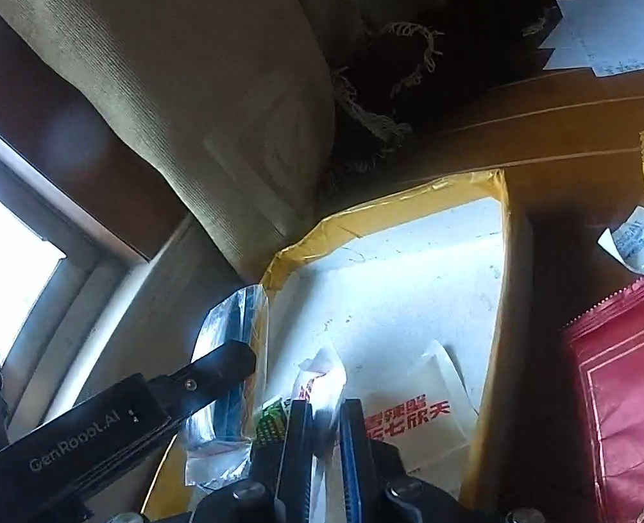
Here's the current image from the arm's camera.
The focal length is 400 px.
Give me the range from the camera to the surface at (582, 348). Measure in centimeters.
Seen from the camera, the surface at (582, 348) lies at a depth of 11.0 centimeters.

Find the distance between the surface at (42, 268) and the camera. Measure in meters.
The camera is separated from the surface at (42, 268) by 0.349 meters.

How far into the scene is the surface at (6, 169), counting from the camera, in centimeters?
The surface at (6, 169) is at a depth of 30.5 centimeters.

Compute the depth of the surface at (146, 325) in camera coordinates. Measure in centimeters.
The distance from the camera to the surface at (146, 325) is 29.3 centimeters.

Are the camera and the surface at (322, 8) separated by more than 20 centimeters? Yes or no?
yes

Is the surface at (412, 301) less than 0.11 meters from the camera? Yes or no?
no

